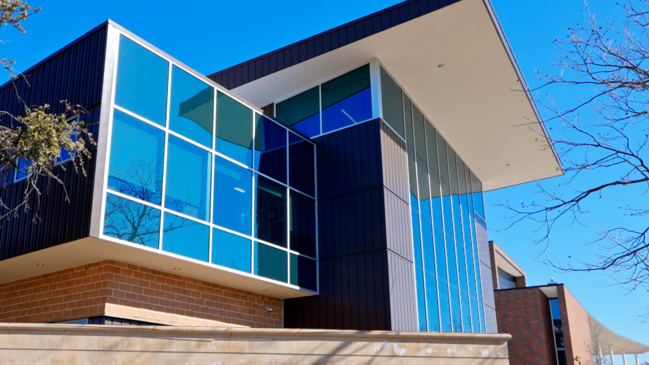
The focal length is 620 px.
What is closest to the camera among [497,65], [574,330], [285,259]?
[285,259]

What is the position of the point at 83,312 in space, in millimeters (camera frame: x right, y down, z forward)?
(-5515, 2984, 13372)

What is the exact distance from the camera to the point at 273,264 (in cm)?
1620

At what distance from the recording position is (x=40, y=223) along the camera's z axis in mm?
12913

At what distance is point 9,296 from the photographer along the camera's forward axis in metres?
15.7

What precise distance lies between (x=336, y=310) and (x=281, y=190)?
3.62 metres

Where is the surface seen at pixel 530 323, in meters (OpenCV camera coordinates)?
(8.95, 6.28, 28.32)

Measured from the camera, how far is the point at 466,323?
2128 centimetres

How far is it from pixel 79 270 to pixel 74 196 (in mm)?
2420

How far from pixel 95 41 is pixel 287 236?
7065 mm

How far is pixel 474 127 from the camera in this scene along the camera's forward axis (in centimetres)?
2425

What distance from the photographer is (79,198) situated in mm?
12288

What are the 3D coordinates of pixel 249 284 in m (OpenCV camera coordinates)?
(-2.01, 2.73, 16.08)

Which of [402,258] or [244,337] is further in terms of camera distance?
[402,258]

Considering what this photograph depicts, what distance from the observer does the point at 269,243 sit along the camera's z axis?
16.3 meters

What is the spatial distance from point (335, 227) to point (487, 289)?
29.9 ft

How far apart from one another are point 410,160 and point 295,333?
12.0m

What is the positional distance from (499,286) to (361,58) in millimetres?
20561

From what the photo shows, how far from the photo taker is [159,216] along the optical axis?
43.5ft

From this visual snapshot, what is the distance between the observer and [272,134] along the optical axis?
700 inches

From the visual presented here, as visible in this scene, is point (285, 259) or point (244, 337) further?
point (285, 259)

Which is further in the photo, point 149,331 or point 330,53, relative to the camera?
point 330,53

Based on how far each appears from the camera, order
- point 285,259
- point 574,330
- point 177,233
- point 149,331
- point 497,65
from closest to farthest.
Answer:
point 149,331 < point 177,233 < point 285,259 < point 497,65 < point 574,330
